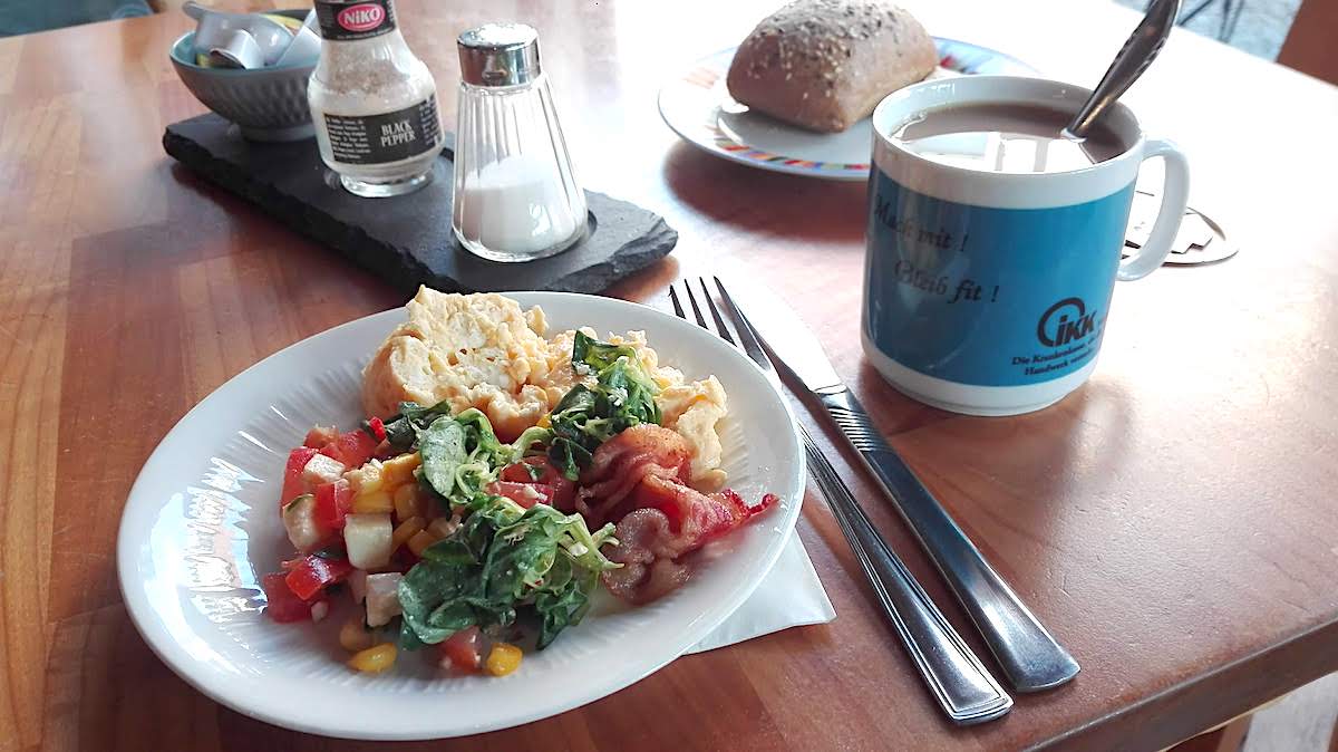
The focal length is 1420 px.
The distance between the lens and the scrambled egg at (521,373) is 17.9 inches.
From where the picture was taken, the glass salt shaker at (510,153) is about 22.6 inches away.
Between the blue and white mug at (1001,256) and the white ceramic plate at (300,663), the greater distance from the camera belongs to the blue and white mug.
The stainless steel fork at (874,556) has a depth from the camera of 16.2 inches.
The surface at (888,565) is at a depth of 16.0 inches.
Of the surface at (383,144) and the stainless steel knife at (914,503), the camera is farther from the surface at (383,144).
The picture puts the surface at (520,185) at a depth of 22.3 inches.
